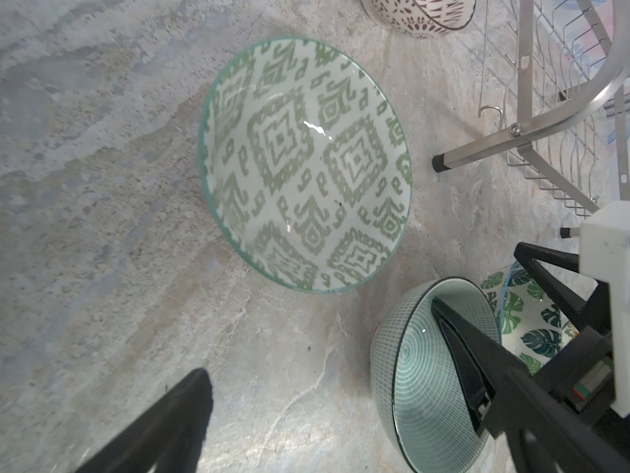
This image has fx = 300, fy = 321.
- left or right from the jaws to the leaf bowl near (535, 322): Right.
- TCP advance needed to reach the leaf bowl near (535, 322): 0.169 metres.
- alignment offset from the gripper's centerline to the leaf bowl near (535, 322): Right: 0.188 metres, down: 0.150 metres.
